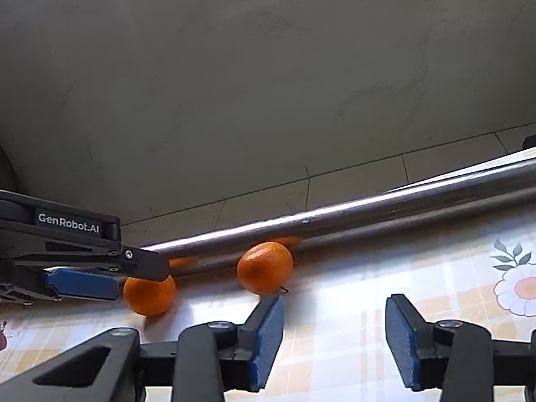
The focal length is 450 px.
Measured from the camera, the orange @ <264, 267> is 0.26 m away.
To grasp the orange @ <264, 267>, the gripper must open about 0.04 m.
